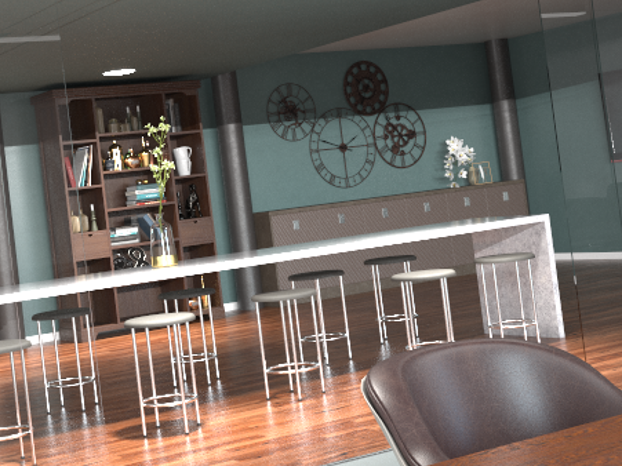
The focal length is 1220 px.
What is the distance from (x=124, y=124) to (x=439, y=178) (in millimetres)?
3630

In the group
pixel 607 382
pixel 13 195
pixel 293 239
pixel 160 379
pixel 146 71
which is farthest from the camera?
pixel 293 239

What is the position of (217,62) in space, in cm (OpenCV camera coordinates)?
(-72, -131, 937)

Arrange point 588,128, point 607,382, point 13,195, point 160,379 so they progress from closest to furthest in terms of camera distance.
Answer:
point 607,382 < point 13,195 < point 588,128 < point 160,379

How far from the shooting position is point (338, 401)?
5841 mm

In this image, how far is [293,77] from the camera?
11.2m

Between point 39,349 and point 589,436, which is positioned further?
point 39,349

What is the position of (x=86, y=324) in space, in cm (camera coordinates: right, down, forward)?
(-68, 28, 370)

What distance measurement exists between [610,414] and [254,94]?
364 inches

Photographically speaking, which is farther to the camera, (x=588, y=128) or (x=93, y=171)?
(x=93, y=171)

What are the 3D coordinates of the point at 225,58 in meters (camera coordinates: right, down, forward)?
(-0.64, -1.31, 9.16)

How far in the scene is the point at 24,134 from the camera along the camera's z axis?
11.8 feet

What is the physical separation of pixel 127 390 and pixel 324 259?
168 inches

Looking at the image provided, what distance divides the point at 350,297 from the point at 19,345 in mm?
7334

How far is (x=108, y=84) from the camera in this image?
1000cm

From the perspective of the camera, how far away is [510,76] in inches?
488

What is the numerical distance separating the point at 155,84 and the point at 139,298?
180cm

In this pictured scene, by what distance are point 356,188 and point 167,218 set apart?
2.24 m

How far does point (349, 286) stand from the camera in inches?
433

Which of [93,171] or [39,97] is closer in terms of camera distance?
[39,97]

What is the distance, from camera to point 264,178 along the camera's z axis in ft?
36.1

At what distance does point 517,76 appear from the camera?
12456 millimetres

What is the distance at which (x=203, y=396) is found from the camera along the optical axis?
637 cm
